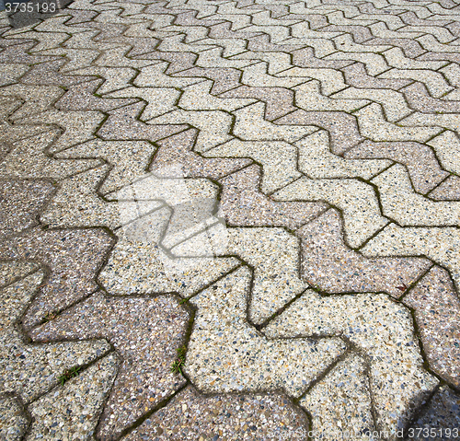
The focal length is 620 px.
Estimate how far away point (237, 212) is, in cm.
95.2
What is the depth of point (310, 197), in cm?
97.4
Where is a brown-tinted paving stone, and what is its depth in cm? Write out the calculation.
Pixel: (350, 263)
Endpoints: (302, 245), (412, 283)
Apparent size = √((412 − 302)² + (283 − 245)²) = 116 px
True size ≈ 15.8 cm
Distance = focal length × true size ÷ apparent size = 620 × 15.8 ÷ 116 = 84.4 cm
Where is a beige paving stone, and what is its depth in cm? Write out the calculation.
Pixel: (373, 340)
Endpoints: (304, 294), (426, 395)
Apparent size = √((426 − 304)² + (395 − 294)²) = 158 px
True size ≈ 19.4 cm
Distance = focal length × true size ÷ apparent size = 620 × 19.4 ÷ 158 = 76.1 cm
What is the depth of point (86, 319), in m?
0.801
